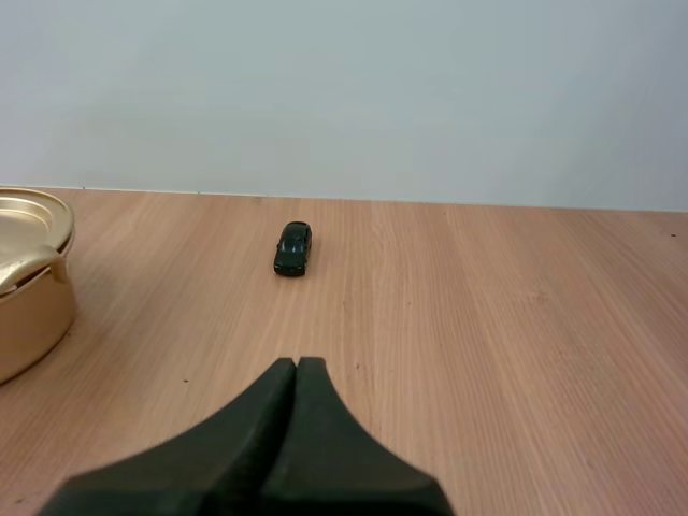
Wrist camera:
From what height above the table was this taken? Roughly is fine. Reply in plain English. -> It's 222 mm up.
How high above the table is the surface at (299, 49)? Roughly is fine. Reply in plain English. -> It's 157 mm up.
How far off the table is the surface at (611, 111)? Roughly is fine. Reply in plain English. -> It's 111 mm up.
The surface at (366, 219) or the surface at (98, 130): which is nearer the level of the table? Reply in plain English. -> It's the surface at (366, 219).
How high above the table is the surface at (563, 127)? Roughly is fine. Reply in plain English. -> Its height is 93 mm.
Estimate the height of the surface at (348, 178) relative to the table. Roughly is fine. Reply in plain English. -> Its height is 26 mm.
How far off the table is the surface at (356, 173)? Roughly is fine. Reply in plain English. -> It's 33 mm up.
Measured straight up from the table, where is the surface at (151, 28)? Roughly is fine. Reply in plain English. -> It's 172 mm up.
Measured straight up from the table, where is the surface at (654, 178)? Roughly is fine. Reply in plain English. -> It's 40 mm up.
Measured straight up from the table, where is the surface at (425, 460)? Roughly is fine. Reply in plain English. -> It's 0 mm up.
